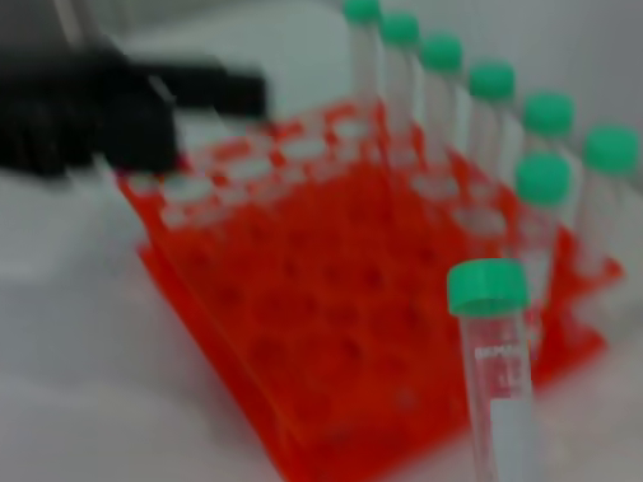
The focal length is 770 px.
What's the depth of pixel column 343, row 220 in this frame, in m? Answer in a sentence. The range from the camera to pixel column 343, row 220 is 0.402 m.
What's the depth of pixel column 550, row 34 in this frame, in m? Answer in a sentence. The range from the camera to pixel column 550, row 34 is 0.521 m.
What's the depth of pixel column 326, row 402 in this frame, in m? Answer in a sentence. The range from the camera to pixel column 326, row 402 is 0.309 m.
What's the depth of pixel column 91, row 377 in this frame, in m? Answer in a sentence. The range from the camera to pixel column 91, row 377 is 0.392 m.
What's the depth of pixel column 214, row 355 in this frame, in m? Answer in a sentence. The range from the camera to pixel column 214, row 355 is 0.391 m.
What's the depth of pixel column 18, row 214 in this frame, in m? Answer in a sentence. The range from the camera to pixel column 18, row 214 is 0.499 m.
